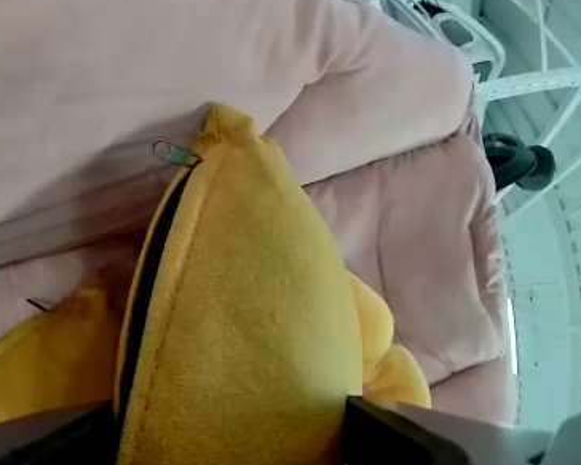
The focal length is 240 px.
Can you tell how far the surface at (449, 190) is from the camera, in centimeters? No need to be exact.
30 centimeters
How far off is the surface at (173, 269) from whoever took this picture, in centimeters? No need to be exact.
8 centimeters
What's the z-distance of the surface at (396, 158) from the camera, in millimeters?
300 millimeters
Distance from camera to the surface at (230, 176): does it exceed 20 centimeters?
no
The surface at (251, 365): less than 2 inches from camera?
no
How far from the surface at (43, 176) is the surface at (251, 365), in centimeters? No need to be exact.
12 centimeters
